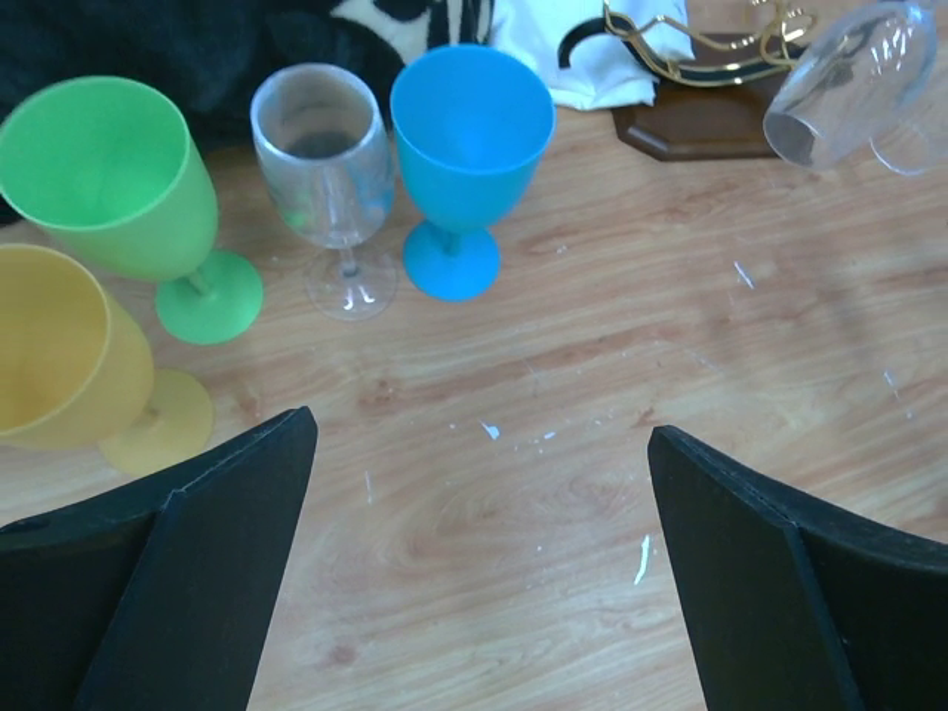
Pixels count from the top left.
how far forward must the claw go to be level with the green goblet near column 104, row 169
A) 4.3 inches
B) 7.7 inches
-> B) 7.7 inches
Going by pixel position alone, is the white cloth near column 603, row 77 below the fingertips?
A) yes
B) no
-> B) no
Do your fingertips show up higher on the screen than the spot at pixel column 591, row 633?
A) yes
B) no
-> A) yes
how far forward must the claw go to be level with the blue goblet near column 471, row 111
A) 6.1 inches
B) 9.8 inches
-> B) 9.8 inches
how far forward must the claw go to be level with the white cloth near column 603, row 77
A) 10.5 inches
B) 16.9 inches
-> B) 16.9 inches
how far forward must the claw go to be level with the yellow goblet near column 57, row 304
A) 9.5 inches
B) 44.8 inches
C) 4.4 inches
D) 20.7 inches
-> C) 4.4 inches
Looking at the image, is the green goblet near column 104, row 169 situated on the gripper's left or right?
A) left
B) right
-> A) left
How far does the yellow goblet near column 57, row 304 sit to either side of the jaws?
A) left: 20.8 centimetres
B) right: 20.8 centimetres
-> A) left: 20.8 centimetres
